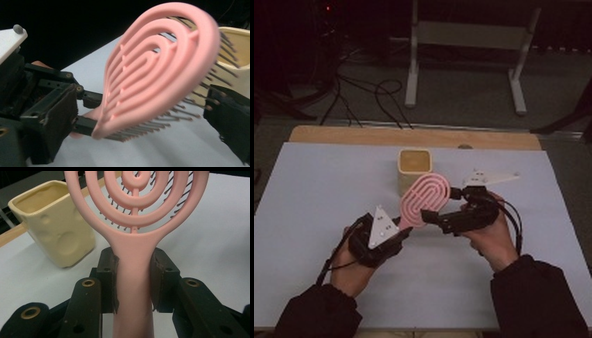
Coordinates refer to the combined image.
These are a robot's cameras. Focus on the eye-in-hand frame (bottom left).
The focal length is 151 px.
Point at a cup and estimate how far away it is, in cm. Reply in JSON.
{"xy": [55, 226], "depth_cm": 19.9}
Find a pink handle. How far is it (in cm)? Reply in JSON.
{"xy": [133, 275], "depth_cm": 7.8}
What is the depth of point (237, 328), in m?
0.045
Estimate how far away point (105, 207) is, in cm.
7.3
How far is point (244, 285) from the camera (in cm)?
19.3
